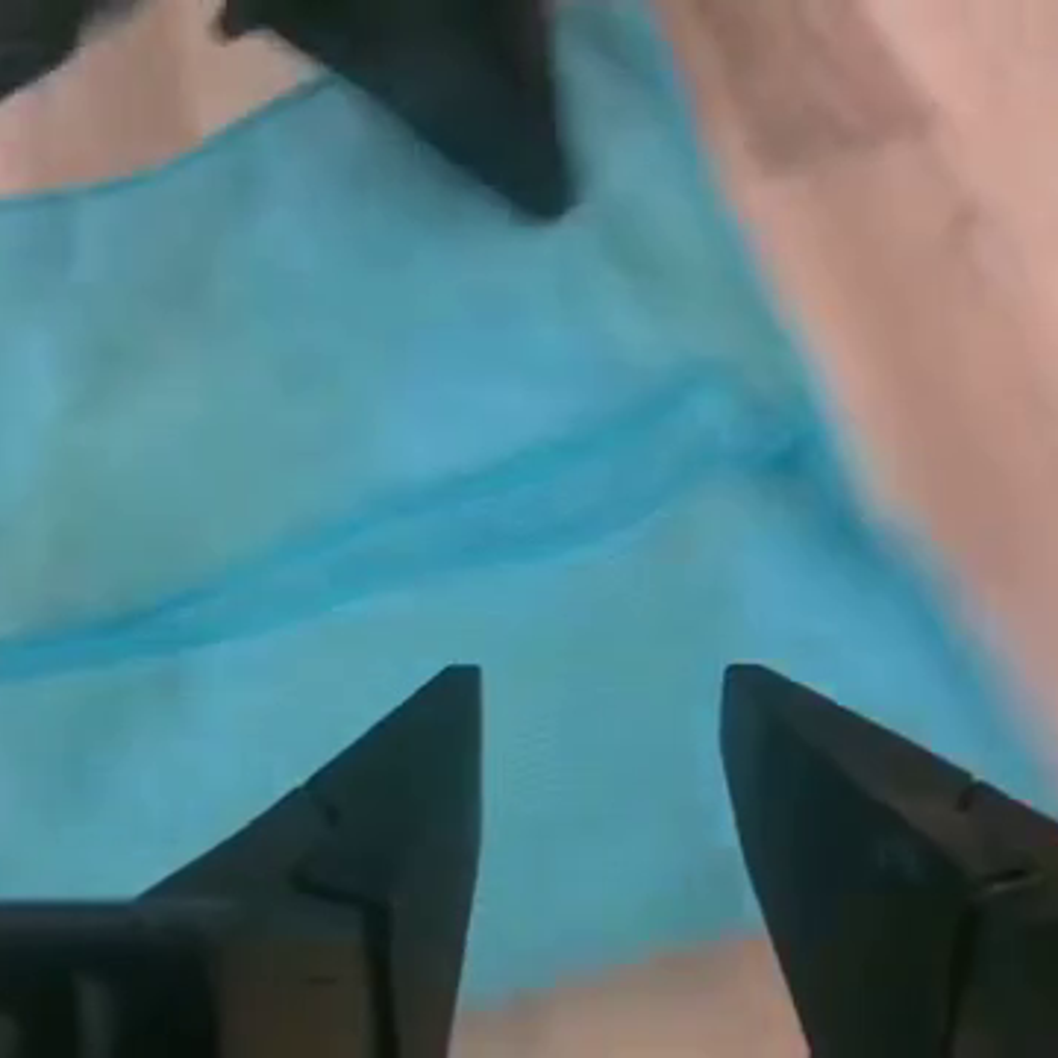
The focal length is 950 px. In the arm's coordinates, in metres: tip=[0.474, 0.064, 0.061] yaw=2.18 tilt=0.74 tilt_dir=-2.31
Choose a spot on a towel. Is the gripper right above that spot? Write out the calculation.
Towel: at (374, 436)
Going straight down, the gripper lands at: (645, 765)
Offset right in the picture ≈ -0.056 m
Offset up in the picture ≈ 0.072 m
Picture right, in the arm's axes = (cos(yaw), sin(yaw)) = (cos(2.18), sin(2.18)) = (-0.572, 0.820)
Picture up, in the arm's axes = (-sin(yaw), cos(yaw)) = (-0.820, -0.572)
Move = offset right · picture right + offset up · picture up = -0.056 · (-0.572, 0.820) + 0.072 · (-0.820, -0.572) = (-0.027, -0.087) m
Goal = tip + move = (0.474, 0.064) + (-0.027, -0.087) = (0.447, -0.023) m
Length of the move = √((-0.027)² + (-0.087)²) = 0.091 m
Lined up (within 0.02 m)? 0.091 ≥ 0.02, so no
